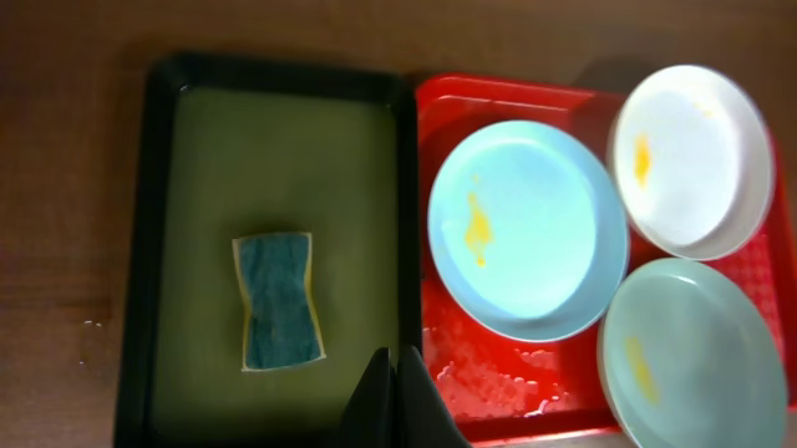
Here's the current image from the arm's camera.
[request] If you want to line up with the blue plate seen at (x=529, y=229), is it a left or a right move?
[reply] right
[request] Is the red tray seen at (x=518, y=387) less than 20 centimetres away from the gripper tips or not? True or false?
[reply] false
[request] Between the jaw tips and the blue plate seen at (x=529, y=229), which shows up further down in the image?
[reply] the jaw tips
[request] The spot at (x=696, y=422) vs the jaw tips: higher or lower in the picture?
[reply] lower
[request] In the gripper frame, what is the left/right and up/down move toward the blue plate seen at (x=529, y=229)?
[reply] right 11.5 centimetres / down 9.0 centimetres
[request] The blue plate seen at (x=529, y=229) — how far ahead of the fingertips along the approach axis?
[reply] roughly 25.0 centimetres
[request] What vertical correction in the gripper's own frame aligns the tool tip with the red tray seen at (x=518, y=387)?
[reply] down 19.7 centimetres
